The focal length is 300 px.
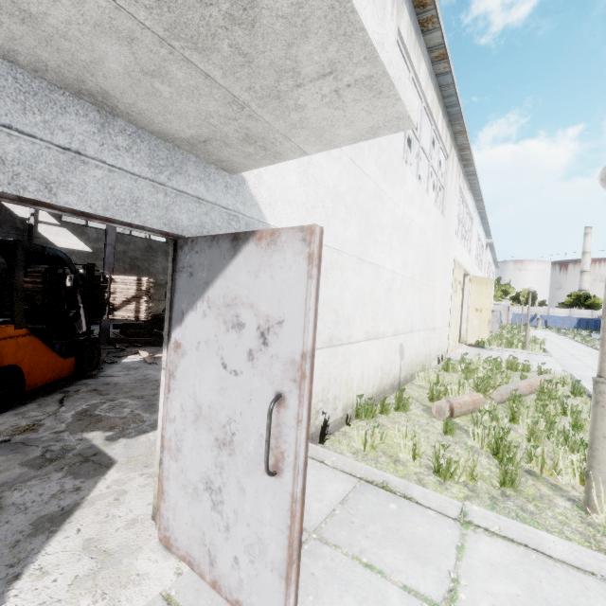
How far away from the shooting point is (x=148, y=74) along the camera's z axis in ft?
4.70

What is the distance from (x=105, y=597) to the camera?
179 centimetres

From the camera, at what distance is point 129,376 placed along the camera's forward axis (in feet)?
20.3

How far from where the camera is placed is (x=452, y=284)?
39.9ft

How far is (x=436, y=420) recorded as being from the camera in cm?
517

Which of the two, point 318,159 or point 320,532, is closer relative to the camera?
point 320,532

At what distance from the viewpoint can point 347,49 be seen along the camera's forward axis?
121 centimetres

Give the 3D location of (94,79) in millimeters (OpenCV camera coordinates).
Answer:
(-1027, -1101, 1490)

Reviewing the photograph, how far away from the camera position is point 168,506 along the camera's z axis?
213 centimetres

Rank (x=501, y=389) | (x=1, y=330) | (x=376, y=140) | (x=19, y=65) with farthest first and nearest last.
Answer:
(x=501, y=389) → (x=376, y=140) → (x=1, y=330) → (x=19, y=65)

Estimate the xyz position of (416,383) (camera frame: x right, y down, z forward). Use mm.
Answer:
(2833, 2003, 7586)

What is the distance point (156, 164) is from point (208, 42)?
100 centimetres

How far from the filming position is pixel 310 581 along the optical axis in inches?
80.4

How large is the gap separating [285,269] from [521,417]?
5.35m

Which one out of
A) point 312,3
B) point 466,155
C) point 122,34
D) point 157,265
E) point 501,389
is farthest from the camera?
point 157,265

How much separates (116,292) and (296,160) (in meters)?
5.51

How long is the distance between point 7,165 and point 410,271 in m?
6.94

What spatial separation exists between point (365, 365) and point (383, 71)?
14.6ft

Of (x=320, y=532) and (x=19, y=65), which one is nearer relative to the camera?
(x=19, y=65)

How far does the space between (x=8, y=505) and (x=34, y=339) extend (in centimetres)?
286

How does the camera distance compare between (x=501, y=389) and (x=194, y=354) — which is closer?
(x=194, y=354)

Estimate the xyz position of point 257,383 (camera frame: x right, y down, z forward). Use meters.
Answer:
(-0.26, 0.45, 1.70)

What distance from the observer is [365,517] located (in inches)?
106
